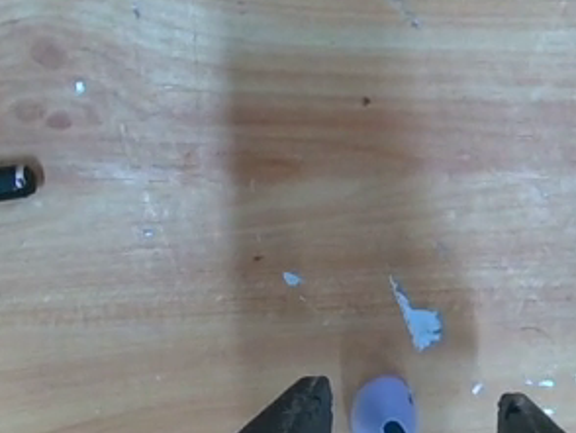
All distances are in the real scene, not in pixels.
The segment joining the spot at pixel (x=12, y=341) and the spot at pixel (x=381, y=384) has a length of 2.9 in.
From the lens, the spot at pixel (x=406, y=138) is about 5.7 in away.
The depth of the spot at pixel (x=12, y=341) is 6.3 in.
